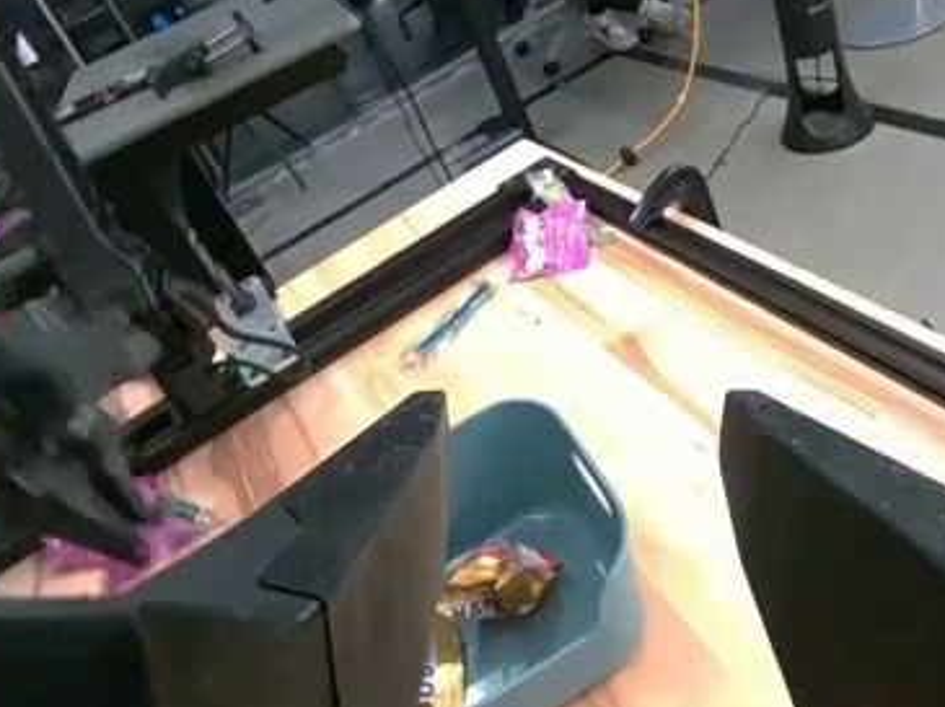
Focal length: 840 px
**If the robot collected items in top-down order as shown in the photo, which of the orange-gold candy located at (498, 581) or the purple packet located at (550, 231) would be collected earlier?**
The purple packet.

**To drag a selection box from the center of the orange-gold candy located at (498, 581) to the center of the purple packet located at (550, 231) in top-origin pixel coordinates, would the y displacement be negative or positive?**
Negative.

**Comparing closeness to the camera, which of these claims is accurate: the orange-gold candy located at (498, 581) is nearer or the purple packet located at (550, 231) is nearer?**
The orange-gold candy is nearer.

